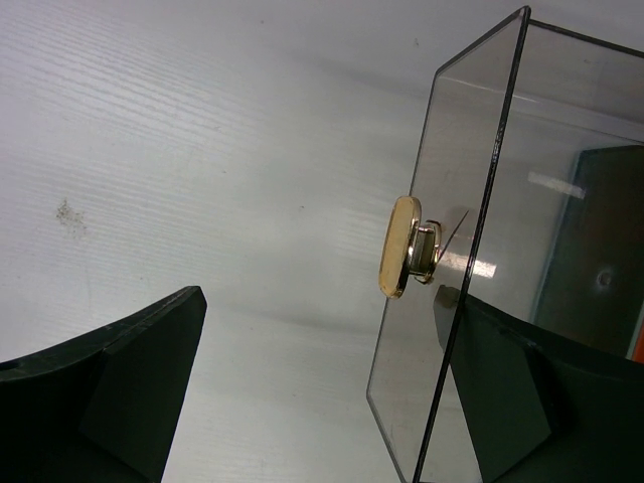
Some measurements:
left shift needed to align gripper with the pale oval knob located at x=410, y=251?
Nope
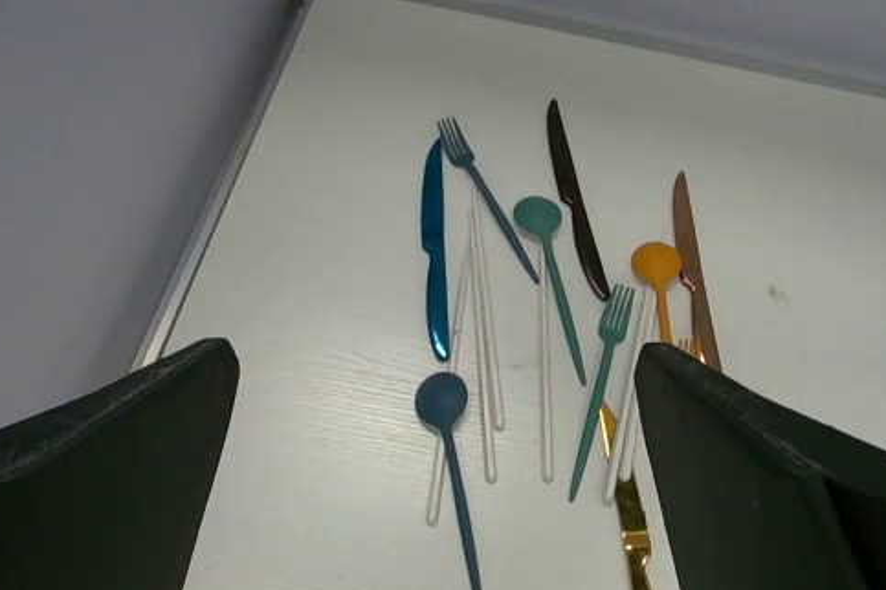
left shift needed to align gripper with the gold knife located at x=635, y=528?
Nope
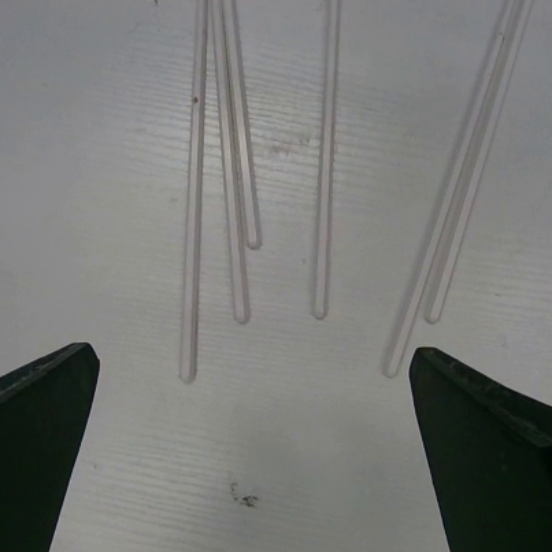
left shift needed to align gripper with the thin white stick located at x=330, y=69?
Nope
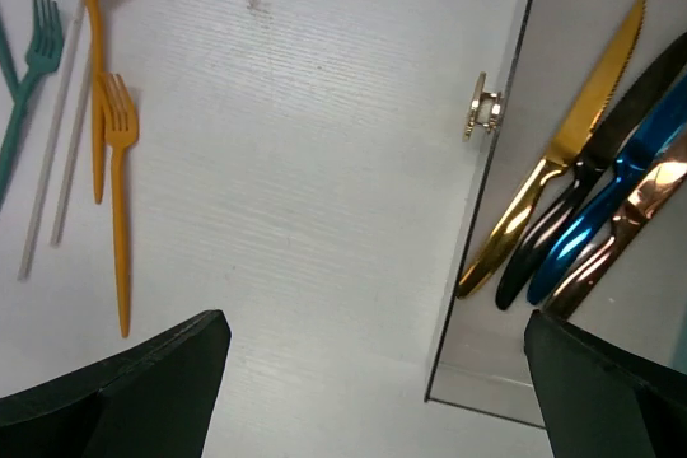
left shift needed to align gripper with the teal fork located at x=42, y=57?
Yep
